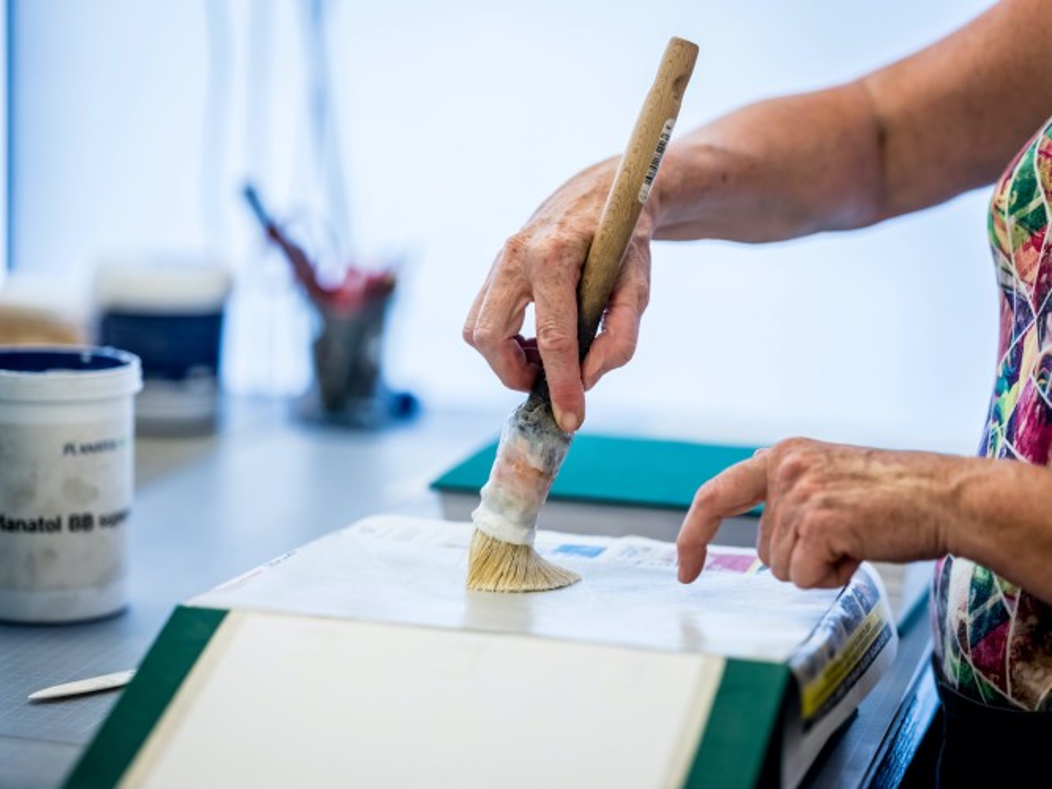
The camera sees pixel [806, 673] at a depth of 1.0 m.
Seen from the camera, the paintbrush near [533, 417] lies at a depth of 1.2 m.
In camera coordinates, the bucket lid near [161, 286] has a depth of 1.7 m.
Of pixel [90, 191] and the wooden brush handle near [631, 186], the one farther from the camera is pixel [90, 191].
